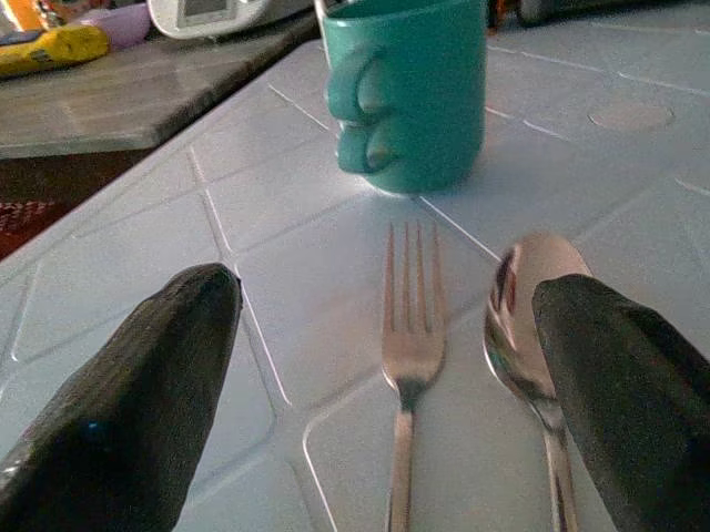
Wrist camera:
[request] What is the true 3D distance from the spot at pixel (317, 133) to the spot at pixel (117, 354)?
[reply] Looks like 29.9 centimeters.
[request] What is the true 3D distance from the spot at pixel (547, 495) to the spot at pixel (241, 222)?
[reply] Looks like 19.6 centimeters.
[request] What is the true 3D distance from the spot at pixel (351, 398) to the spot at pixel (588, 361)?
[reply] Looks like 8.2 centimeters.
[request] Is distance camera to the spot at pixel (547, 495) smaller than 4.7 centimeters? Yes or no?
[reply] no
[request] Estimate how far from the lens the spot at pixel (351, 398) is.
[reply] 14.5 centimeters, roughly.
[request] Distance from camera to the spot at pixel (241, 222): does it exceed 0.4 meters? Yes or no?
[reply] no
